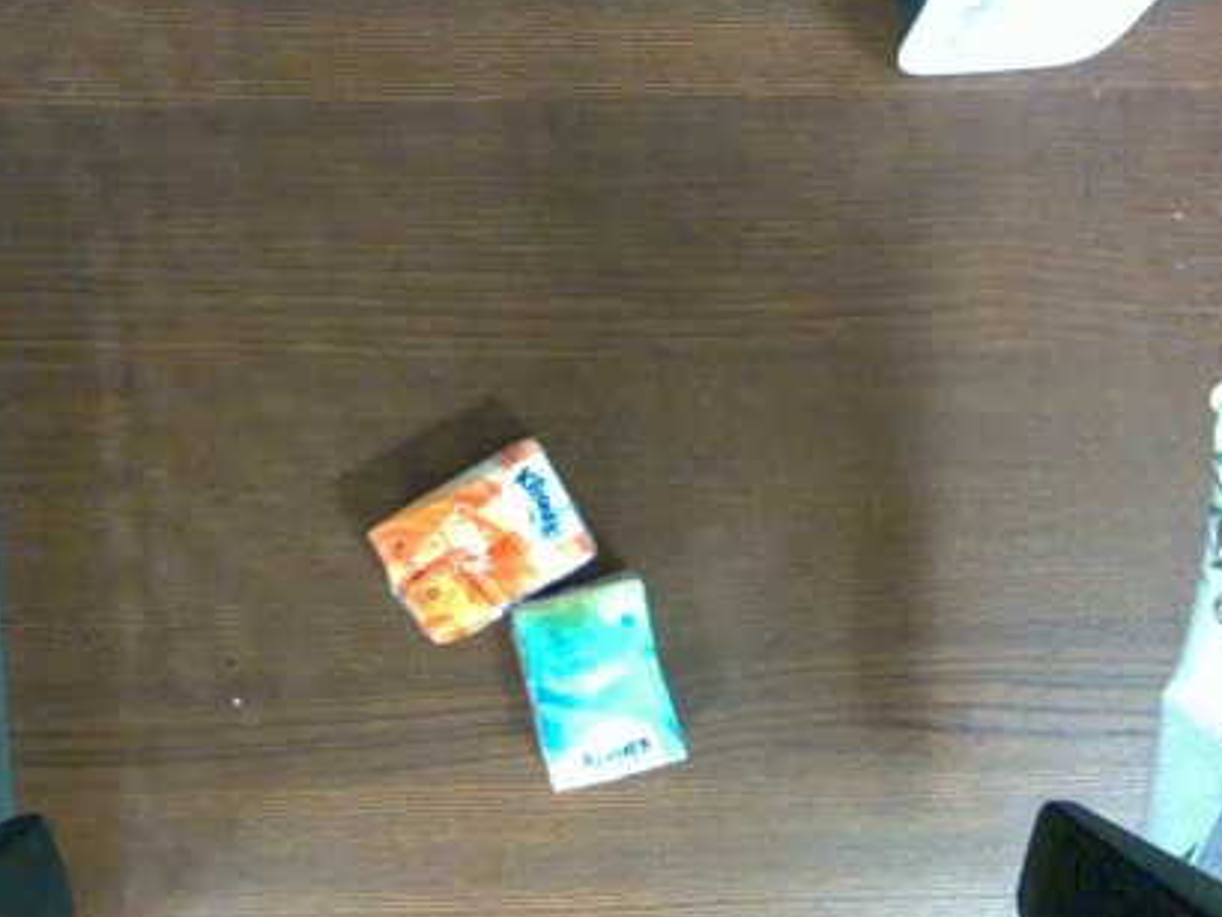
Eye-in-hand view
> How long is the orange pack please?
About 2.9 inches.
> Test: the orange pack width greater than 4 inches? Yes or no?
No.
> Along the viewing direction, how far away is the orange pack?
14.8 inches or so.
